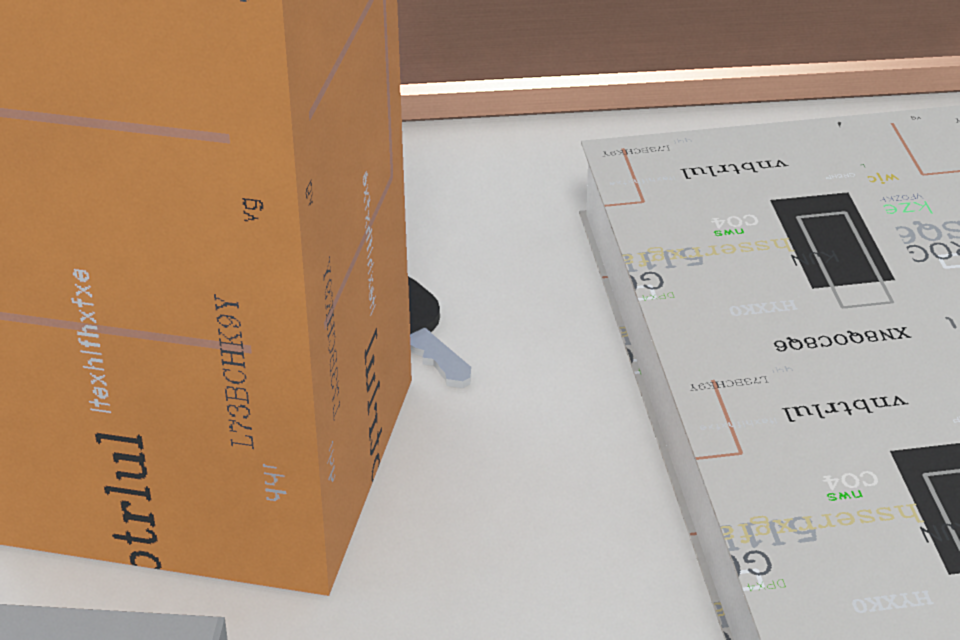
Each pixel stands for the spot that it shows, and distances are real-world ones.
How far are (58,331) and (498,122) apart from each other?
0.663 feet

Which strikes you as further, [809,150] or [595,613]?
[809,150]

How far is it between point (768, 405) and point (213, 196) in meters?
0.136

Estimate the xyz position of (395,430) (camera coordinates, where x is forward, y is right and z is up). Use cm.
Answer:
(45.4, -1.9, -2.5)

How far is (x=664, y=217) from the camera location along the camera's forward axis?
47.9 centimetres

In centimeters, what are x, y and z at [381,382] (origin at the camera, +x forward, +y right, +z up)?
(43.5, -2.2, -1.4)

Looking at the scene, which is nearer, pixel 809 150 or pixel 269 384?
pixel 269 384

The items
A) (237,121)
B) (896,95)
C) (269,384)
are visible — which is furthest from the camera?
(896,95)

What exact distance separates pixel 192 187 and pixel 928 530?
0.524 feet

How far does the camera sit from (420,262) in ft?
1.654

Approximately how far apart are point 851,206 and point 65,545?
20.3 cm

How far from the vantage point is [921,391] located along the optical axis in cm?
42.8

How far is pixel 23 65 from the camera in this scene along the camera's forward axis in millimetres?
345

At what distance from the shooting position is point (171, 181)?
1.161 feet

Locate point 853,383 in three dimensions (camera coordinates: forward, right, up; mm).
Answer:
(430, 81, -14)

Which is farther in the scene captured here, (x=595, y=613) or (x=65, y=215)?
(x=595, y=613)

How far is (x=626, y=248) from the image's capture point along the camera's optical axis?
46.9 centimetres

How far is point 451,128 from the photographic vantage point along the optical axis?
553mm

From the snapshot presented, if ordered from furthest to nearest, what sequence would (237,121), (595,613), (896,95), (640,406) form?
(896,95) > (640,406) > (595,613) > (237,121)

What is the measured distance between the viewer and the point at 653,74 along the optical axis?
553mm

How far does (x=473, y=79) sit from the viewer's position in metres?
0.551

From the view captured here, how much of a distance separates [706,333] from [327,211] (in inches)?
4.33

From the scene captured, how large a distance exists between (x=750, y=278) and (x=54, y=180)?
0.173 meters
